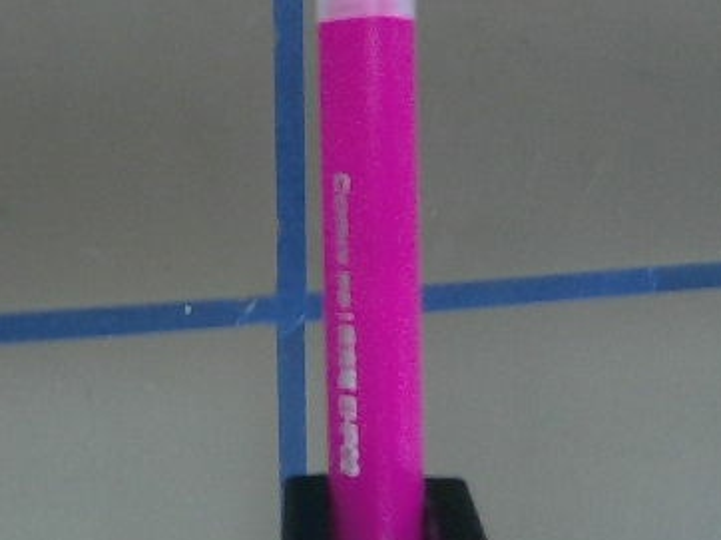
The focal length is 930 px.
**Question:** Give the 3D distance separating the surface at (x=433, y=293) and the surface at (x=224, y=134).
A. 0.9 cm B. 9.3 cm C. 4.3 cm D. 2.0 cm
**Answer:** B

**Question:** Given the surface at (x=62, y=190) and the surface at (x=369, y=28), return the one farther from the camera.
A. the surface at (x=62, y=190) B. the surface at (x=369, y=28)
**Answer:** A

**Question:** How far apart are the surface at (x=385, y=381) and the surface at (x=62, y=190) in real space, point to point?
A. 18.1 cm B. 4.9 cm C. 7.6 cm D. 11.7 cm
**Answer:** A

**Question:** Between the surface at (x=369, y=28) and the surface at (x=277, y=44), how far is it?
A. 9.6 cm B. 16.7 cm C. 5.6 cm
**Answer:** B

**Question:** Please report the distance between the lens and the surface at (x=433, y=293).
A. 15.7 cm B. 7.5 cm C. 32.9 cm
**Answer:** C

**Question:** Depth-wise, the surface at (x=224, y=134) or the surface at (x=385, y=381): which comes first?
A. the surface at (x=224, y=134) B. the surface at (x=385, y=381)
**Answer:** B

